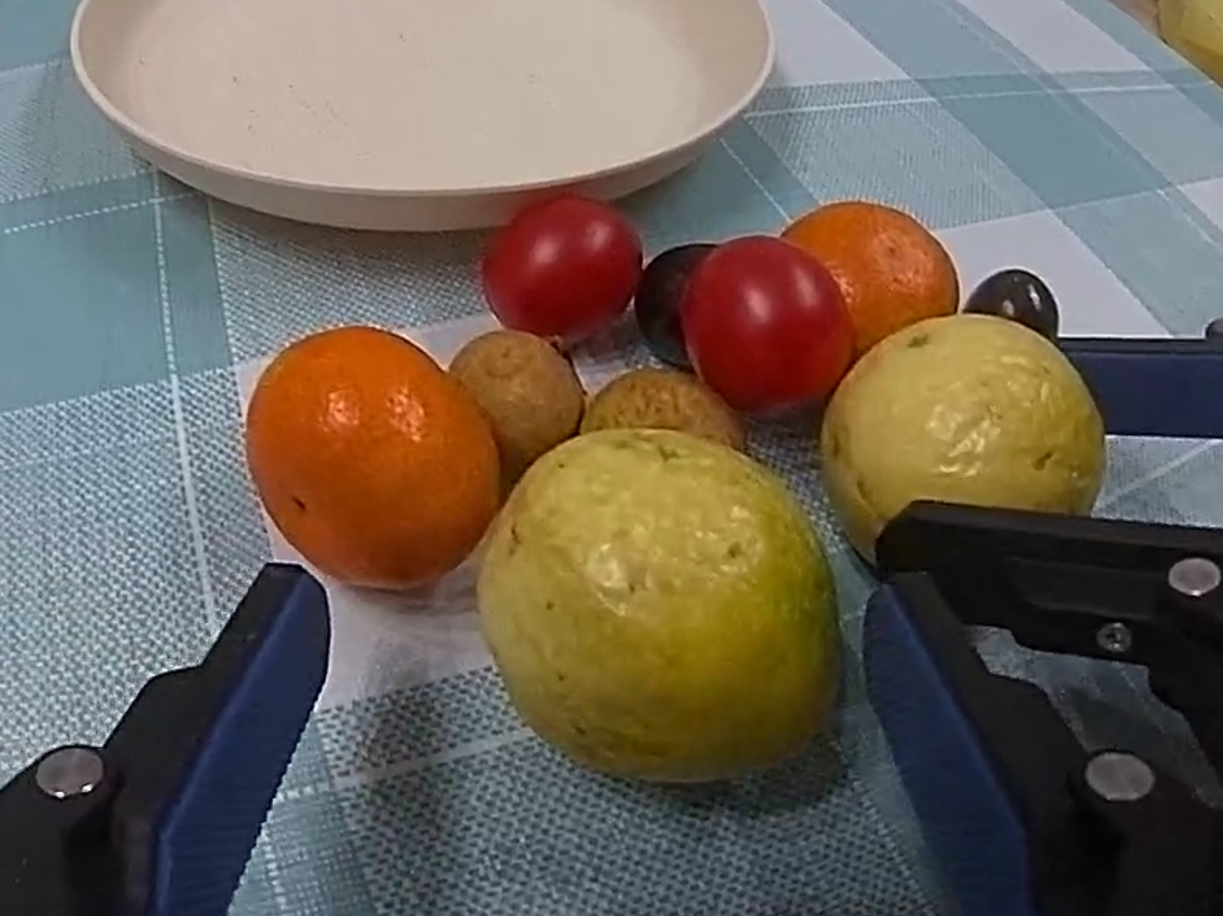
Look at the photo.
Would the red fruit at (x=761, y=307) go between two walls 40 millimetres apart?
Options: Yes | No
Yes
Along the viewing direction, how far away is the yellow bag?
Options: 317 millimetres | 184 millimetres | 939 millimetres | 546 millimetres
546 millimetres
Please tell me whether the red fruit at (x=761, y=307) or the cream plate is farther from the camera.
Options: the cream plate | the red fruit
the cream plate
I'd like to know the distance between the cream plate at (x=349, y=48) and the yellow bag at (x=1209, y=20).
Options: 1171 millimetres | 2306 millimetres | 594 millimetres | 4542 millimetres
594 millimetres
